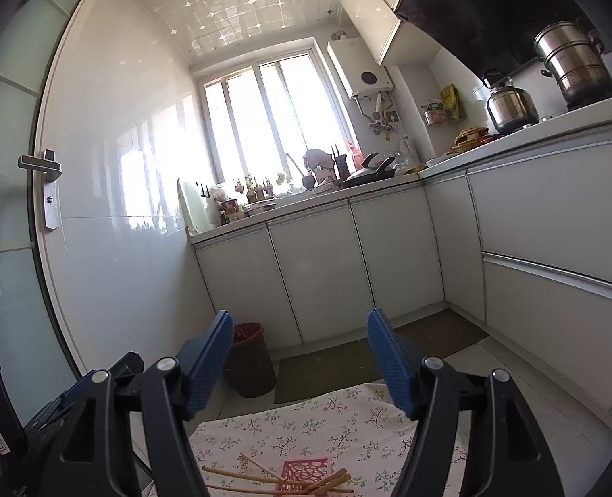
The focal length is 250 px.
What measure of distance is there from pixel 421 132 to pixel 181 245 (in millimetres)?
1586

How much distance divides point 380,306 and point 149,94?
1675 millimetres

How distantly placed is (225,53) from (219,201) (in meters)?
1.36

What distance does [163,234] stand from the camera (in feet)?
3.08

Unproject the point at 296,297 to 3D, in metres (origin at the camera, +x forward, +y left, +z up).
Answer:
(1.212, 0.048, -0.243)

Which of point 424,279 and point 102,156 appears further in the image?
point 424,279

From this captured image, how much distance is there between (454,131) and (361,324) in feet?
4.42

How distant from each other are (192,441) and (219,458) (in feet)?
0.36

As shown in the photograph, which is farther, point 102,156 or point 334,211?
point 334,211

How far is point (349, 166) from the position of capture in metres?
1.70

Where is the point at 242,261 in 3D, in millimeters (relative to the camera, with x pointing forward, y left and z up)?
(1193, 311, -66)

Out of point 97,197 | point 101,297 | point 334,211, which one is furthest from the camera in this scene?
point 334,211

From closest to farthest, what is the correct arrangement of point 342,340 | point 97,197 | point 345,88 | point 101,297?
point 101,297
point 97,197
point 342,340
point 345,88

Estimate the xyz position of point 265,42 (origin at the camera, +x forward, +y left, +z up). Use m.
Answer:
(1.565, 0.338, 1.772)

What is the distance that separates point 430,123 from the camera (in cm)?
127.7

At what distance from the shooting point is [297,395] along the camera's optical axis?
941 mm

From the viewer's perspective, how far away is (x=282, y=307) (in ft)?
4.00

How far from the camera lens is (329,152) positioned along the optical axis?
175.2cm

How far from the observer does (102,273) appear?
0.54 m

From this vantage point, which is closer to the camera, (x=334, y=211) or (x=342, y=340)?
(x=334, y=211)

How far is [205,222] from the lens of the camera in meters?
1.37

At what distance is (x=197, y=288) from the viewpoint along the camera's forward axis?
1.12 metres

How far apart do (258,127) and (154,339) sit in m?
1.69
